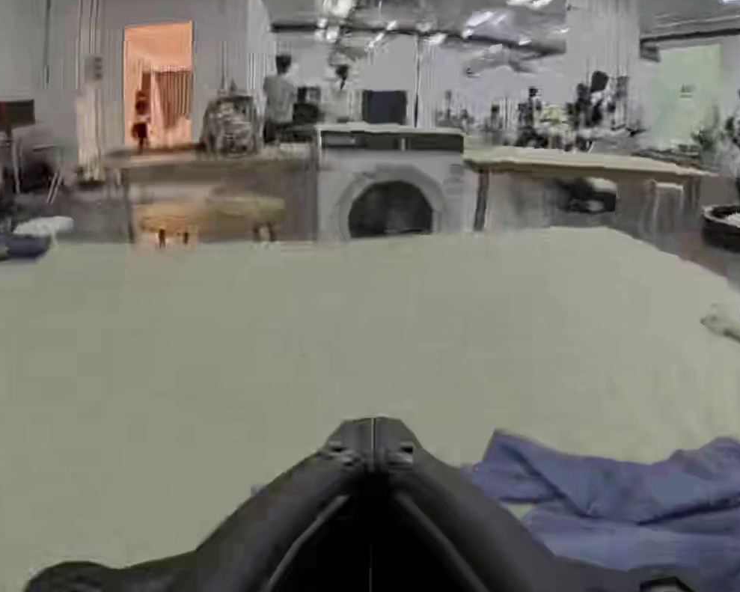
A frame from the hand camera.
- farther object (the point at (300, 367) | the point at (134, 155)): the point at (134, 155)
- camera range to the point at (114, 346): 56.9 cm
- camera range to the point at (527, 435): 46.0 cm
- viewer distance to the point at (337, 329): 68.3 cm
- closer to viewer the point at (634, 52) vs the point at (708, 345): the point at (708, 345)
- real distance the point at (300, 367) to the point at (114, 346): 28.7 cm
